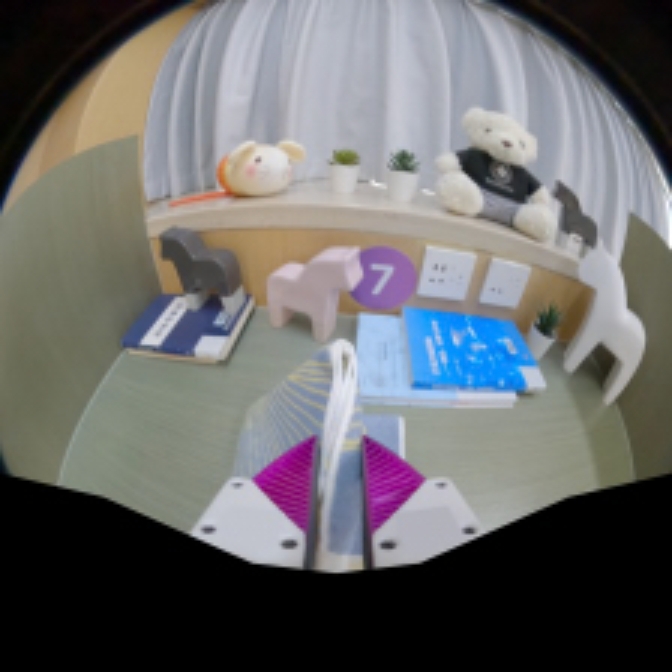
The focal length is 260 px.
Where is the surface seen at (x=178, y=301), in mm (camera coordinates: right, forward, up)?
(-309, 444, 66)

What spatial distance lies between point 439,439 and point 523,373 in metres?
0.187

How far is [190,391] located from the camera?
327 mm

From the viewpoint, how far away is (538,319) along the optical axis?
0.384m

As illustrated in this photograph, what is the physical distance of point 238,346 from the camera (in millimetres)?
403

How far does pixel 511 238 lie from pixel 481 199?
0.085 metres

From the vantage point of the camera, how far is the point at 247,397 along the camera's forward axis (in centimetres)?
32.7

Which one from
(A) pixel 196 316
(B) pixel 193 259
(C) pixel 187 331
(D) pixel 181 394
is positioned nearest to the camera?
(D) pixel 181 394

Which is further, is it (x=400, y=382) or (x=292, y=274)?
(x=292, y=274)

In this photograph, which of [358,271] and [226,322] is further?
[226,322]

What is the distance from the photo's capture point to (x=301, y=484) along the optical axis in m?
0.098

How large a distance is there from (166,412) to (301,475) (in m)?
0.292

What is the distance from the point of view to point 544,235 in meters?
0.326

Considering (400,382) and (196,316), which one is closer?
(400,382)

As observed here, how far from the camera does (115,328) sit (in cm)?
35.0

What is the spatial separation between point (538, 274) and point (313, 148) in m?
0.728

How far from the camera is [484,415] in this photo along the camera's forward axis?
0.309 m

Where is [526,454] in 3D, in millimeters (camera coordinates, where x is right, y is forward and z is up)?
(255, 253, -161)

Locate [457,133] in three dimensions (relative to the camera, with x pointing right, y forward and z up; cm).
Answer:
(35.8, 53.3, 59.8)

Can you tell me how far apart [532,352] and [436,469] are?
0.315 meters

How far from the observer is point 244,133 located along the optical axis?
56.5 cm

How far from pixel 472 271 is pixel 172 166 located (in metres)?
0.964

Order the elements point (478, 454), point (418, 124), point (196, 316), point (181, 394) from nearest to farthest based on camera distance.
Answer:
point (478, 454), point (181, 394), point (196, 316), point (418, 124)
